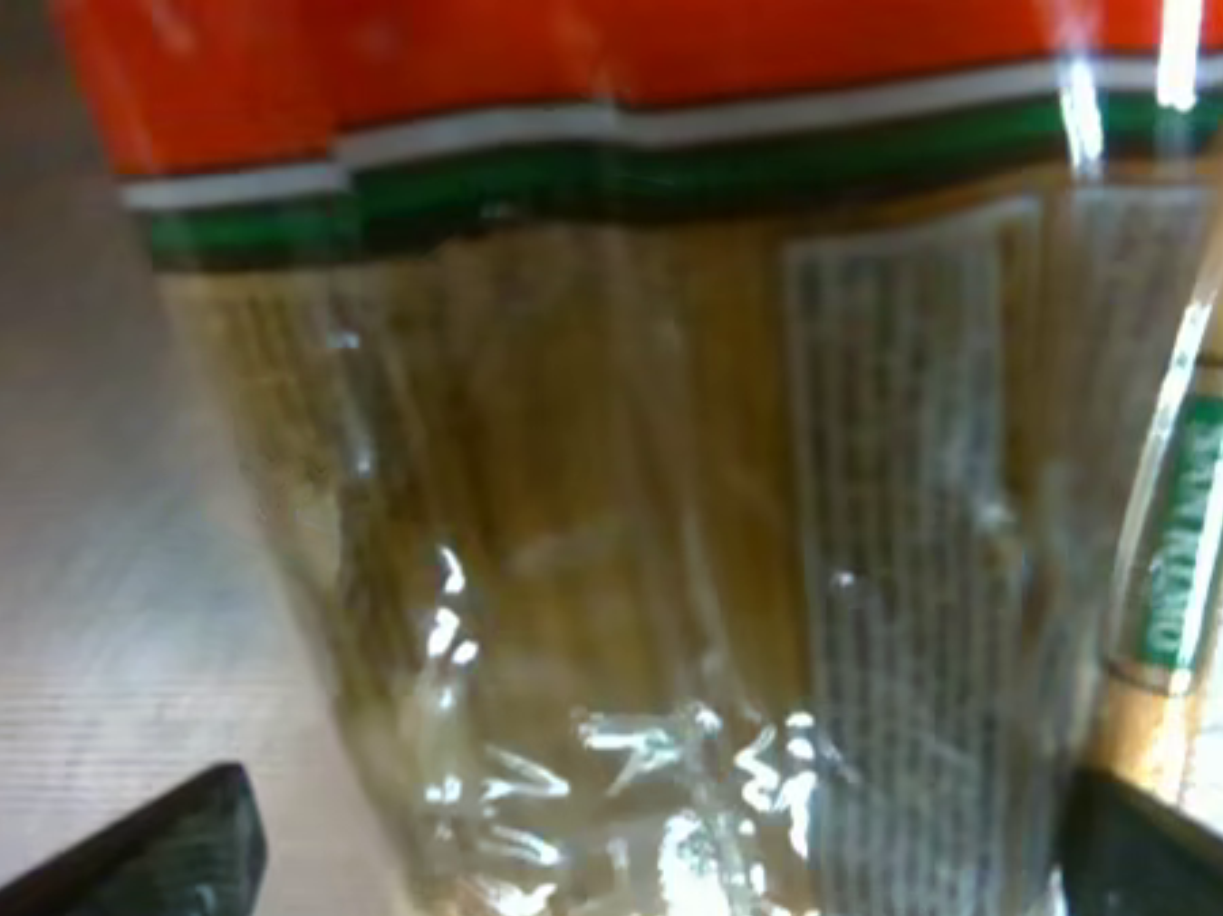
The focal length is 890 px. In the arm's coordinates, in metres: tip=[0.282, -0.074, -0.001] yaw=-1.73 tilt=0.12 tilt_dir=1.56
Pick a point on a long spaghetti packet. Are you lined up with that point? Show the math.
Long spaghetti packet: at (702, 517)
Going straight down, the gripper lands at: (664, 811)
Offset right in the picture: about 0.004 m
Offset up in the picture: about 0.034 m
Picture right, in the arm's axes = (cos(yaw), sin(yaw)) = (cos(-1.73), sin(-1.73)) = (-0.159, -0.987)
Picture up, in the arm's axes = (-sin(yaw), cos(yaw)) = (0.987, -0.159)
Move = offset right * picture right + offset up * picture up = 0.004 * (-0.159, -0.987) + 0.034 * (0.987, -0.159) = (0.033, -0.009) m
Target = tip + move = (0.282, -0.074) + (0.033, -0.009) = (0.315, -0.083) m
Distance to move = sqrt(0.033^2 + (-0.009)^2) = 0.034 m
Lined up (within 0.02 m)? 0.034 >= 0.02, so no
